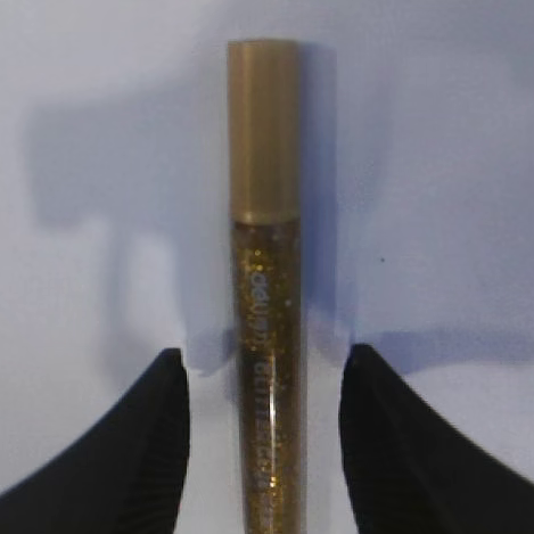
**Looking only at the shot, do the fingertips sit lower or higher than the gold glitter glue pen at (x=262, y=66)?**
lower

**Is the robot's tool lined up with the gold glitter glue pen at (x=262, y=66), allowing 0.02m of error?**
no

